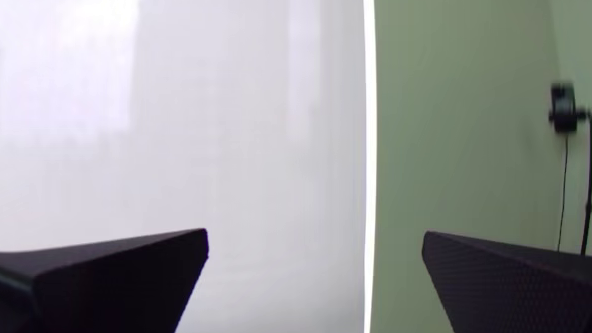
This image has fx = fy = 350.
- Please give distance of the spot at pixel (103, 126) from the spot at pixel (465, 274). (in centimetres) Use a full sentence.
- The spot at pixel (465, 274) lies at a distance from the spot at pixel (103, 126) of about 53.4 cm.
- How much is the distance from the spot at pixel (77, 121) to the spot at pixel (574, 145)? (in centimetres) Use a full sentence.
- The Euclidean distance from the spot at pixel (77, 121) to the spot at pixel (574, 145) measures 143.0 cm.
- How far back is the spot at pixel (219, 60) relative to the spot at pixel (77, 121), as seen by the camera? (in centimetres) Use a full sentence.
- The distance from the camera to the spot at pixel (219, 60) exceeds that to the spot at pixel (77, 121) by 8.0 cm.
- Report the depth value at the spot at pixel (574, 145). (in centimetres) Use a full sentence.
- The estimated depth of the spot at pixel (574, 145) from the camera is 94.6 cm.
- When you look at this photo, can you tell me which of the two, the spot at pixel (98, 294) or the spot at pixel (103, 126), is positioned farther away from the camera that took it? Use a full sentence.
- Of the two, the spot at pixel (98, 294) and the spot at pixel (103, 126), the farther is the spot at pixel (103, 126).
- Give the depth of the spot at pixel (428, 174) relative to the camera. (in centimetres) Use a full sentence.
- Seen from the camera, the spot at pixel (428, 174) lies at a depth of 71.6 cm.
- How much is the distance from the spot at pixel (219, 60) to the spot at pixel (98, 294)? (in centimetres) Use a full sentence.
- As the crow flies, the spot at pixel (219, 60) to the spot at pixel (98, 294) is 53.0 cm.
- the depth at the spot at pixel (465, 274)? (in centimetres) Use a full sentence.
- In this image, the depth of the spot at pixel (465, 274) is roughly 8.0 cm.
